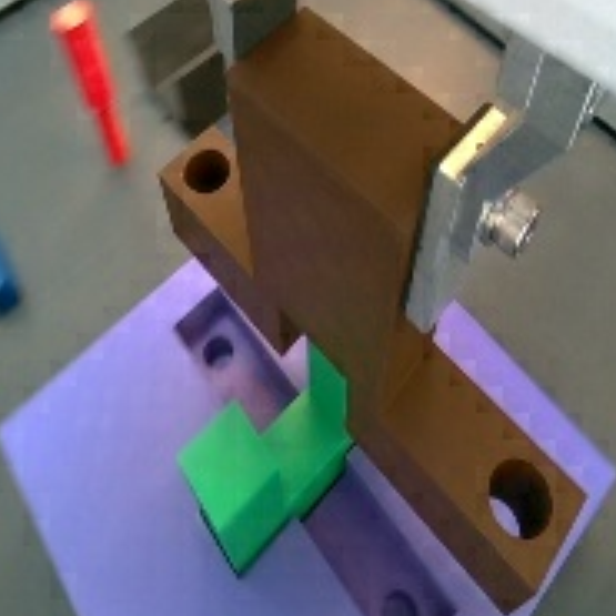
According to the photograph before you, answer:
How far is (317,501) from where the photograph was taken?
0.276 m

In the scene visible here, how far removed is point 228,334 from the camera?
1.052 ft

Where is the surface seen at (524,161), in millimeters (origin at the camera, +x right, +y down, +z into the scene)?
(43, -22, 104)

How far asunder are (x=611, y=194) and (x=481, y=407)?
0.293 metres

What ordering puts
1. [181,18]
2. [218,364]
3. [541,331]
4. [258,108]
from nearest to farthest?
[258,108] < [218,364] < [541,331] < [181,18]

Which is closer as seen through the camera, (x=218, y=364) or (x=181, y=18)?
(x=218, y=364)

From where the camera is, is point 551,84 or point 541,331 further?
point 541,331

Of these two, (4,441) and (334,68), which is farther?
(4,441)

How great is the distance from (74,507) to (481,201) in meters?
0.228

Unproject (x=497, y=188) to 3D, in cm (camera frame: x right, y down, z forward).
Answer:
(4.0, -1.9, 10.9)

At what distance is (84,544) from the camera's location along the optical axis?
9.78 inches

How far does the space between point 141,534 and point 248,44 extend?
18.2 centimetres

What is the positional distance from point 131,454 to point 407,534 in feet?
0.465

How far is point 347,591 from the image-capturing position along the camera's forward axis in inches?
10.21

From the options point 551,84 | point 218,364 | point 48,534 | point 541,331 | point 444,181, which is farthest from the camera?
point 541,331

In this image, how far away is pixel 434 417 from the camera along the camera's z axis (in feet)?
0.616

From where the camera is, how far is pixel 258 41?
154 mm

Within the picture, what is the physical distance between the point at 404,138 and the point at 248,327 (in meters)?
0.191

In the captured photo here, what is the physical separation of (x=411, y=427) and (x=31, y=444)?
0.200 metres

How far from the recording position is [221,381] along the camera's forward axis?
0.306 m

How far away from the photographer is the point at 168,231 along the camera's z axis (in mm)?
396

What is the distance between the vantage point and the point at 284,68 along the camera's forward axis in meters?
0.150

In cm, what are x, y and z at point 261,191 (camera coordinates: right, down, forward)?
(-1.5, -2.8, 16.9)
